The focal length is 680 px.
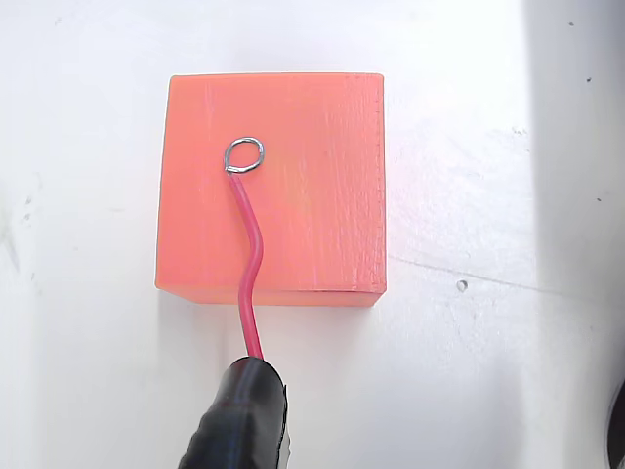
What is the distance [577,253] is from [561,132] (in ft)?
0.120

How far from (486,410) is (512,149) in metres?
0.075

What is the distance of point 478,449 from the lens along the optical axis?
0.566 feet

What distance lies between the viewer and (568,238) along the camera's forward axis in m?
0.183

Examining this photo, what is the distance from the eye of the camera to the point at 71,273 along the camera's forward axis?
0.582ft

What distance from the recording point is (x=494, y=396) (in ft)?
0.574

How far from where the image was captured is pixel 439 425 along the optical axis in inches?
6.82

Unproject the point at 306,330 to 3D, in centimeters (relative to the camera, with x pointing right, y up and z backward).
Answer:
(-0.6, -2.5, -17.6)

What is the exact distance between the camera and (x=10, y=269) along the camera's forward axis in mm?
177

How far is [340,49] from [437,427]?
4.36 inches

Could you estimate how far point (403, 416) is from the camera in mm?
174

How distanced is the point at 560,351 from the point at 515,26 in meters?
0.099

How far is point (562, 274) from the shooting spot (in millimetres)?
181

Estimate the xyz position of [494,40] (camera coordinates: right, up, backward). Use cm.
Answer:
(5.0, 6.0, -19.3)

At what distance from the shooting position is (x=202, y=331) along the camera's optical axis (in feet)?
0.576

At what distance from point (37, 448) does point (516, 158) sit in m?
0.163

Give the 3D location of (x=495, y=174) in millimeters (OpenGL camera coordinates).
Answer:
(47, 18, -185)

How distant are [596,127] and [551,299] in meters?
0.055
